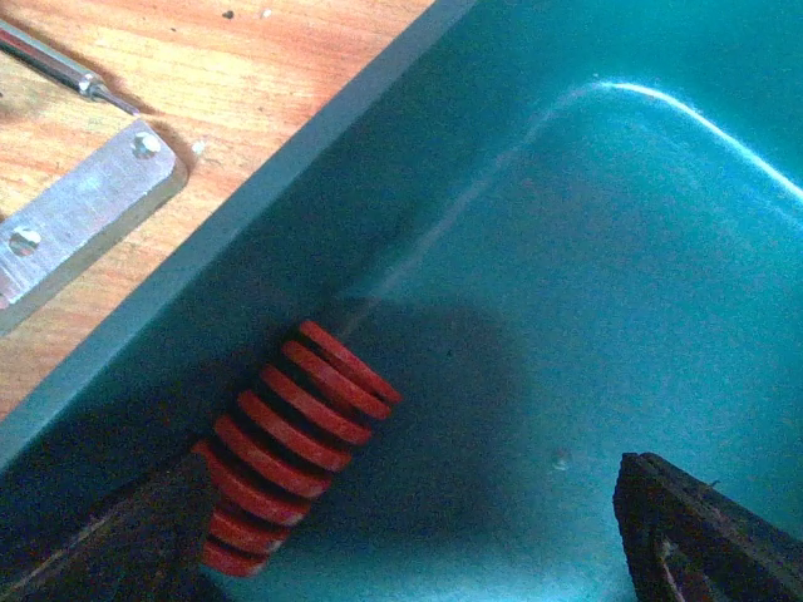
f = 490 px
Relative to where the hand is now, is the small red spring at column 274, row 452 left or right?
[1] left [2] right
[1]
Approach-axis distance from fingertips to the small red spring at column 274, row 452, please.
9 millimeters
